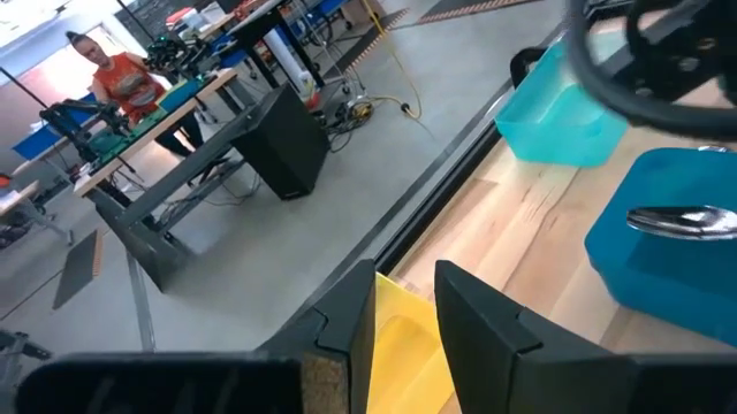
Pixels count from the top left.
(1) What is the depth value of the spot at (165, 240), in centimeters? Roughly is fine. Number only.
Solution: 282
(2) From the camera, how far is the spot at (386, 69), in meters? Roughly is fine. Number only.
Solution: 3.45
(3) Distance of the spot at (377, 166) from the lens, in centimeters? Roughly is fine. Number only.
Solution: 237
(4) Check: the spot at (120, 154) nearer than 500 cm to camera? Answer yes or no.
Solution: yes
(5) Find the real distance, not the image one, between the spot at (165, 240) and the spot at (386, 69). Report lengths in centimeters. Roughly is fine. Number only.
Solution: 238
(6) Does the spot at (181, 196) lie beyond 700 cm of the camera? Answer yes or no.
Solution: no
